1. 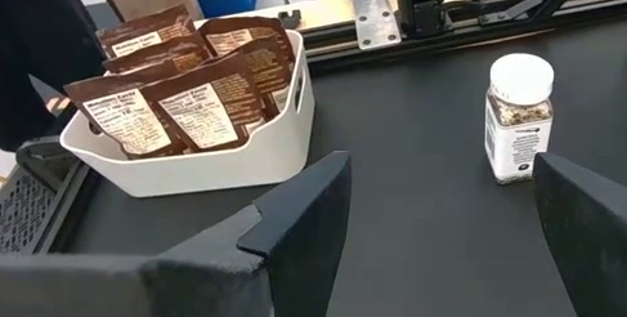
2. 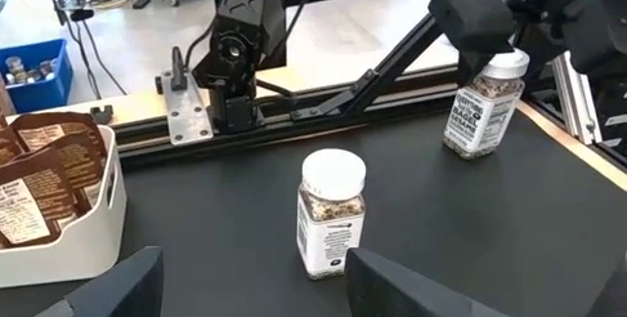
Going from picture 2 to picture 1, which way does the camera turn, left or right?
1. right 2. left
2
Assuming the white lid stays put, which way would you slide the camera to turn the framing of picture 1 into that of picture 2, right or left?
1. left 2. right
2
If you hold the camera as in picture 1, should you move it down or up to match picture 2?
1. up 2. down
1
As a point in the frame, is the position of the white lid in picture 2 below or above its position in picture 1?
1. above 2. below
2
